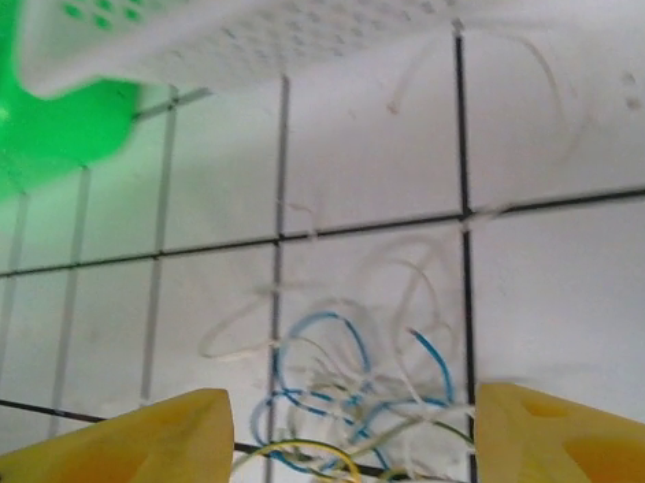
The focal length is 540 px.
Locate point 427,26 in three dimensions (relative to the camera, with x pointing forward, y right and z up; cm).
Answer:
(22.8, 4.6, 9.3)

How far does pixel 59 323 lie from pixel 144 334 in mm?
104

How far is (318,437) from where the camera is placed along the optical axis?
0.783 ft

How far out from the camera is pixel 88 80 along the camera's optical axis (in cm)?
21.1

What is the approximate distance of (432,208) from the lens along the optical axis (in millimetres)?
222

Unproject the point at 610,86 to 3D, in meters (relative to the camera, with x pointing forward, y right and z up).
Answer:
(0.184, 0.102, 0.055)

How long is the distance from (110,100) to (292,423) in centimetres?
23.7

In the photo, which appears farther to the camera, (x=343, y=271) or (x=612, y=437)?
(x=343, y=271)

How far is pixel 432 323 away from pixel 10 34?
543mm

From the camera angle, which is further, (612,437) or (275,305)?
(275,305)

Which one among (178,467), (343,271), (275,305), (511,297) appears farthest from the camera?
(275,305)

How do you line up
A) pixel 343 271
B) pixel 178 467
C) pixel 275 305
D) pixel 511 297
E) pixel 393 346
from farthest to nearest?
pixel 275 305 → pixel 343 271 → pixel 393 346 → pixel 511 297 → pixel 178 467

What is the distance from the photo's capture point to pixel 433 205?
0.221m

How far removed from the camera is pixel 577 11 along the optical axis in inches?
7.69

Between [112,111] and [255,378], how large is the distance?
0.204 metres

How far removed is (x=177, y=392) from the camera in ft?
0.989

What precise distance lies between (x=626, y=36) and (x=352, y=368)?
0.166 m

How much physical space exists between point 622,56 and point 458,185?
74 millimetres

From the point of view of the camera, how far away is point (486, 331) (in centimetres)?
20.0

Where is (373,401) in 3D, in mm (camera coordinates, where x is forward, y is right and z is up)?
(224, 21, -65)

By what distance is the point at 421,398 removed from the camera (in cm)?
21.1

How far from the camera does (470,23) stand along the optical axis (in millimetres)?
223

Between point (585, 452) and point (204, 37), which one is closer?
point (585, 452)
